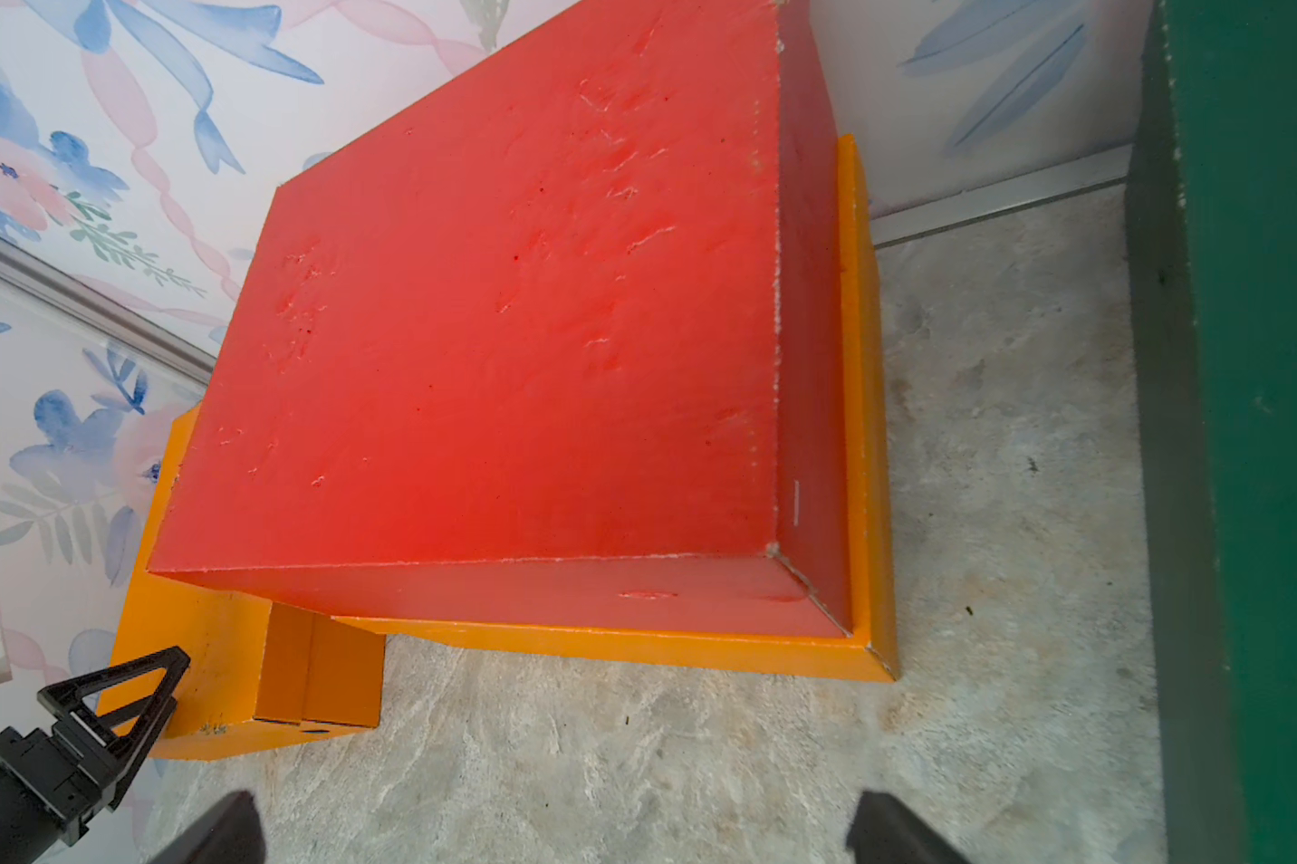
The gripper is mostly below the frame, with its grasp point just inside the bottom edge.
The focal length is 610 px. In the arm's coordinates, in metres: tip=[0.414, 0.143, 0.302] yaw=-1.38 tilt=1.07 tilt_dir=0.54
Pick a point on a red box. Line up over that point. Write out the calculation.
Red box: pixel (523, 419)
Going straight down, the gripper lands at: (875, 835)
Error right in the picture ≈ -0.053 m
Error up in the picture ≈ 0.117 m
Picture right, in the arm's axes = (cos(yaw), sin(yaw)) = (cos(-1.38), sin(-1.38)) = (0.190, -0.982)
Picture up, in the arm's axes = (-sin(yaw), cos(yaw)) = (0.982, 0.190)
Move = error right * picture right + error up * picture up = -0.053 * (0.190, -0.982) + 0.117 * (0.982, 0.190) = (0.105, 0.074) m
New position = tip + move = (0.414, 0.143) + (0.105, 0.074) = (0.519, 0.217) m
Distance to move = sqrt(0.105^2 + 0.074^2) = 0.128 m
Already lined up (within 0.02 m)? 0.128 >= 0.02, so no
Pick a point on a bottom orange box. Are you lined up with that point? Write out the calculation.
Bottom orange box: pixel (281, 684)
Going straight down, the gripper lands at: (875, 835)
Error right in the picture ≈ -0.378 m
Error up in the picture ≈ 0.091 m
Picture right, in the arm's axes = (cos(yaw), sin(yaw)) = (cos(-1.38), sin(-1.38)) = (0.190, -0.982)
Picture up, in the arm's axes = (-sin(yaw), cos(yaw)) = (0.982, 0.190)
Move = error right * picture right + error up * picture up = -0.378 * (0.190, -0.982) + 0.091 * (0.982, 0.190) = (0.018, 0.388) m
New position = tip + move = (0.414, 0.143) + (0.018, 0.388) = (0.432, 0.531) m
Distance to move = sqrt(0.018^2 + 0.388^2) = 0.388 m
Lined up (within 0.02 m)? 0.388 >= 0.02, so no
